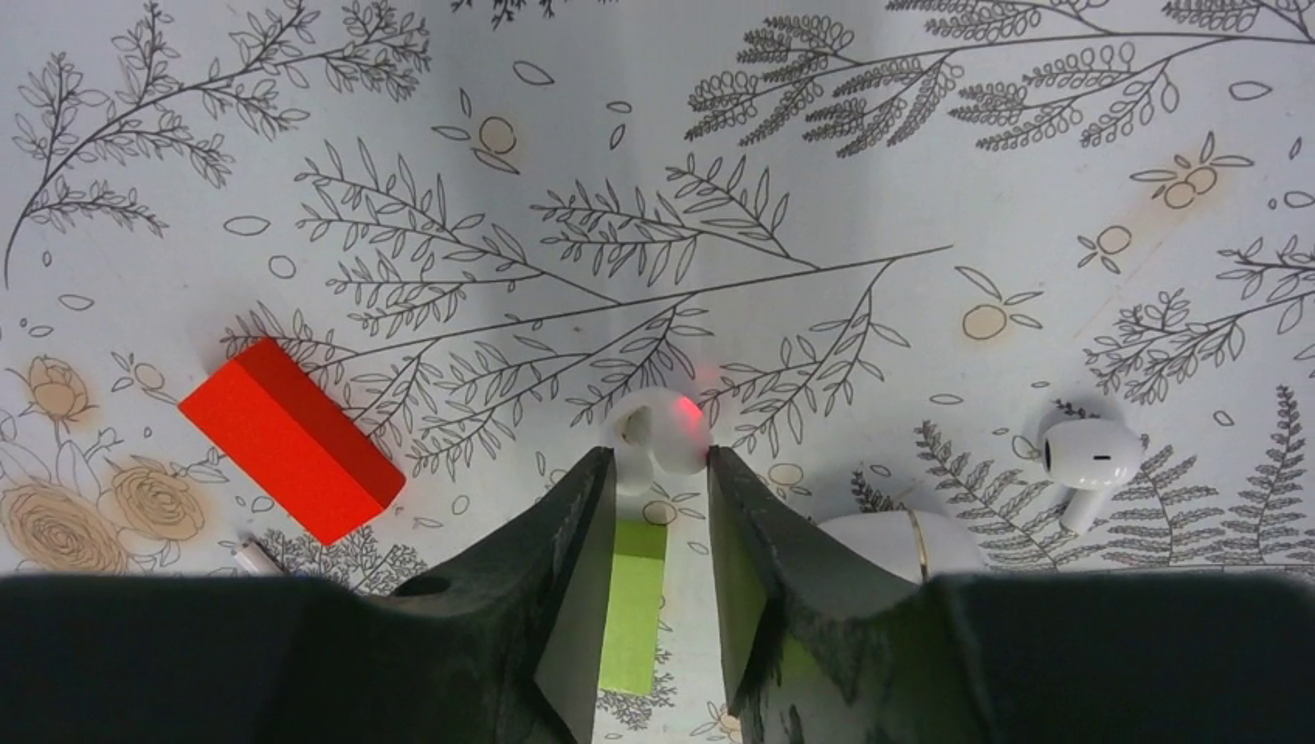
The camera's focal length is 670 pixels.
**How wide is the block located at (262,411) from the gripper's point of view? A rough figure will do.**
3 centimetres

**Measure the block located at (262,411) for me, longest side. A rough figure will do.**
5 centimetres

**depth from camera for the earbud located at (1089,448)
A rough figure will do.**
14 centimetres

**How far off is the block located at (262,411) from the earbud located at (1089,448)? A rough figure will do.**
18 centimetres

